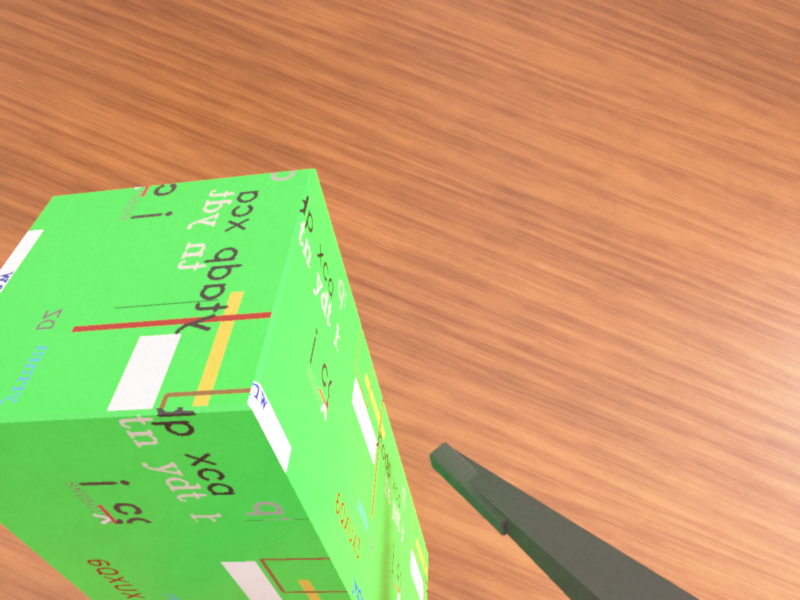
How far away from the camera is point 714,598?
1.239ft

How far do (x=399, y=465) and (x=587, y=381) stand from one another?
7.96 inches

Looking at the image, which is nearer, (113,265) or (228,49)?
(113,265)

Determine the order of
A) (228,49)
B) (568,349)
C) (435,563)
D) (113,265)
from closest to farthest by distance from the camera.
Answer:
(113,265) < (435,563) < (568,349) < (228,49)

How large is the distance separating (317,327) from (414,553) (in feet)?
0.478

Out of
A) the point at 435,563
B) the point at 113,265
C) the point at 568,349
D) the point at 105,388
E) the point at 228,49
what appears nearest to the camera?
the point at 105,388

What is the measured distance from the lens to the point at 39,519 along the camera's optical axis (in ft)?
0.460

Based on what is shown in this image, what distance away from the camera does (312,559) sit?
146mm

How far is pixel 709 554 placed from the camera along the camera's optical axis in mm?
384

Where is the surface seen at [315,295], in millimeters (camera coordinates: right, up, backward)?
(-19, 1, -149)

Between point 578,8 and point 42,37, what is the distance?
0.370 metres

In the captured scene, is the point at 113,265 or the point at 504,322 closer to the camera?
the point at 113,265

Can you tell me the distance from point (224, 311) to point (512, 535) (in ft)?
0.381

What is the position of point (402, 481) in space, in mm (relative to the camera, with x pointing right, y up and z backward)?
(1, -66, -244)

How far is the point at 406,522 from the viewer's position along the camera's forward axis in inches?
9.70

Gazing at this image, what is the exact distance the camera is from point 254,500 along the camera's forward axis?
129 millimetres

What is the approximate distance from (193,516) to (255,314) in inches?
1.79

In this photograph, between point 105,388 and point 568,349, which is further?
point 568,349

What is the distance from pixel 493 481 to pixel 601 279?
0.841 ft

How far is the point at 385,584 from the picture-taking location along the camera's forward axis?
0.201m

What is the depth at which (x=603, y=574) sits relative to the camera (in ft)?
0.562

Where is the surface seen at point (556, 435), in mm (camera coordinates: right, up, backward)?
(93, -80, -397)

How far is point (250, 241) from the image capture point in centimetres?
14.0
